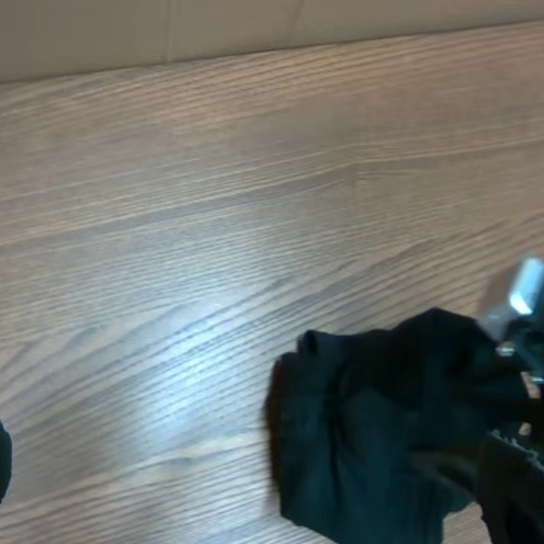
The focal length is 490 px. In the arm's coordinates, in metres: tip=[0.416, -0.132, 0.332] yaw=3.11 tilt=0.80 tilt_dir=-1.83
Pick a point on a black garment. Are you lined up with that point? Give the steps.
Black garment: pixel (370, 387)
Where the gripper would land, going straight down: (155, 435)
Error right in the picture ≈ 0.177 m
Error up in the picture ≈ 0.040 m
Picture right, in the arm's axes = (cos(yaw), sin(yaw)) = (cos(3.11), sin(3.11)) = (-1.000, 0.032)
Picture up, in the arm's axes = (-sin(yaw), cos(yaw)) = (-0.032, -1.000)
Move = error right × picture right + error up × picture up = 0.177 × (-1.000, 0.032) + 0.040 × (-0.032, -1.000) = (-0.178, -0.034) m
Target = tip + move = (0.416, -0.132) + (-0.178, -0.034) = (0.238, -0.166) m
Distance to move = √((-0.178)² + (-0.034)²) = 0.181 m
Lined up (within 0.02 m)? 0.181 ≥ 0.02, so no
